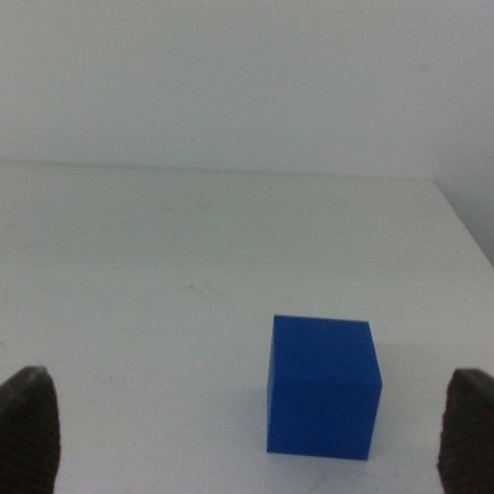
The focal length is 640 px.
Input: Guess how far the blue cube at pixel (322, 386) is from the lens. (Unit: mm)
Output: I'd say 288 millimeters.
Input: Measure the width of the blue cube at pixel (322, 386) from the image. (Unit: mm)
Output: It's about 50 millimeters across.
